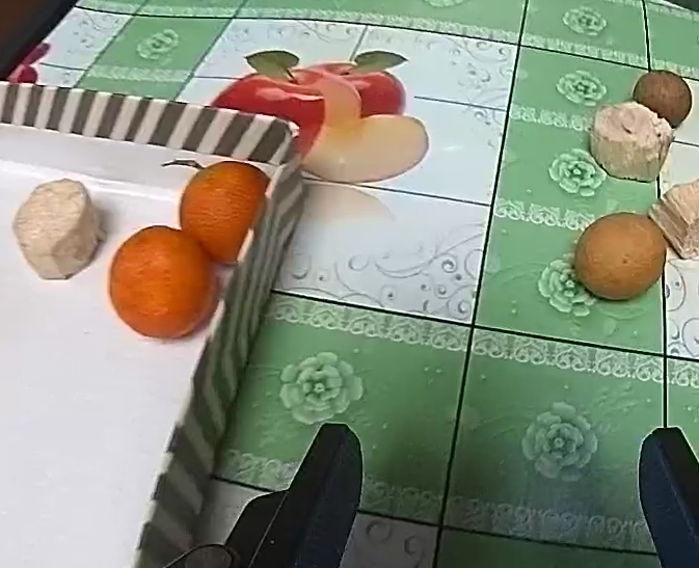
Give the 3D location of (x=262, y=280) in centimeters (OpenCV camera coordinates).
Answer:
(-2.5, -0.1, 18.2)

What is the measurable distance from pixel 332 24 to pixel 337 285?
14.3 cm

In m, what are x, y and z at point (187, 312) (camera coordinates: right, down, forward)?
(-0.045, 0.008, 0.175)

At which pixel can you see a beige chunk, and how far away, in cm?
[57,227], 18.9 cm

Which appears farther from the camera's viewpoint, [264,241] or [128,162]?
[128,162]

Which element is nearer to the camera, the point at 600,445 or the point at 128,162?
the point at 600,445

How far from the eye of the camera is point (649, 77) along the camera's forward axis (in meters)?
0.216

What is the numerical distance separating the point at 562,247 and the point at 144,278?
0.128 meters

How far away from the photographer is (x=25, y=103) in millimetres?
209

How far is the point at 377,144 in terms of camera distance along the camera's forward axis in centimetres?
23.1

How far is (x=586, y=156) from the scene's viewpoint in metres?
0.221

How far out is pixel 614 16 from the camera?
0.271 metres

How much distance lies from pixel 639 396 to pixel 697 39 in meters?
0.196

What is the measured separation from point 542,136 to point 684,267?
7.4 cm

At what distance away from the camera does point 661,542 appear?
9.1 cm

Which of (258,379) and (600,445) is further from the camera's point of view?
(258,379)

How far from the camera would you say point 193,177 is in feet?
0.623

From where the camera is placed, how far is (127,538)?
153 mm
